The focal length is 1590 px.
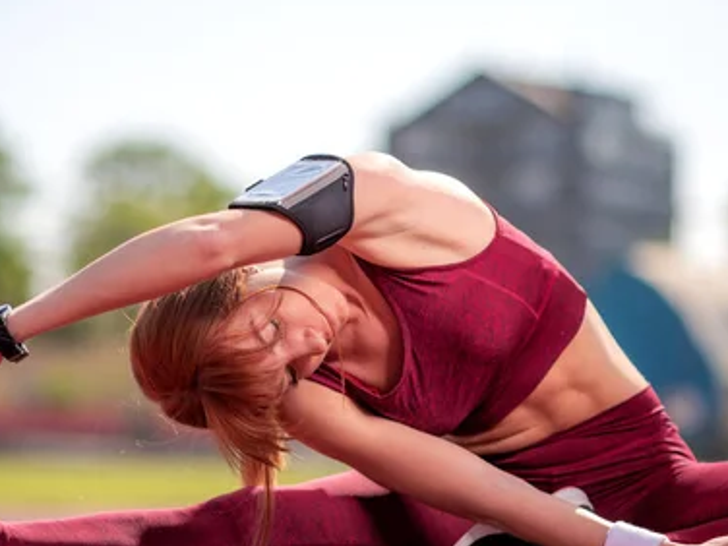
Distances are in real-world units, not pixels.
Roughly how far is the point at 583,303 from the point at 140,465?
83.6 feet

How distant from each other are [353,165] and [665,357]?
21195 millimetres

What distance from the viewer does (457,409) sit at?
3.73 metres

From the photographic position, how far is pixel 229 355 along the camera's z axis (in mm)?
3373

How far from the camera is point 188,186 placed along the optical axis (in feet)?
260

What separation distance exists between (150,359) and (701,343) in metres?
21.2

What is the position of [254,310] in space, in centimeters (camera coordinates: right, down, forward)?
(-24, 8, 343)

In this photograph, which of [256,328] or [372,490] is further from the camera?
[372,490]

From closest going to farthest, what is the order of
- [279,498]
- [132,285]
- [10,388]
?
[132,285]
[279,498]
[10,388]

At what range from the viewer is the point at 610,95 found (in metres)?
35.1

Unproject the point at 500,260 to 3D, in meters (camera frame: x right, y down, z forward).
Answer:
(0.32, -0.03, 3.77)

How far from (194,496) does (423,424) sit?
1164 cm

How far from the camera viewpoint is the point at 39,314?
3.23 metres

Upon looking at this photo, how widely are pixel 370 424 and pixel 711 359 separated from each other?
832 inches

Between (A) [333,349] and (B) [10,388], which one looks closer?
(A) [333,349]

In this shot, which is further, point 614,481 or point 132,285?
point 614,481

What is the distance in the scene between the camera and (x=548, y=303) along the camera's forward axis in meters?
3.84

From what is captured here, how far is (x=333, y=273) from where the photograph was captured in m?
3.67

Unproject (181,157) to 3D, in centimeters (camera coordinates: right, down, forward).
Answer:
(-922, -580, 8023)

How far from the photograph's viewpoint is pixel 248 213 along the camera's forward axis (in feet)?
10.9

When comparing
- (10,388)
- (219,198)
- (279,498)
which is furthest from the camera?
(219,198)

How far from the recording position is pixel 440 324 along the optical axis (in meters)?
3.66

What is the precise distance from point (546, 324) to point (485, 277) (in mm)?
227
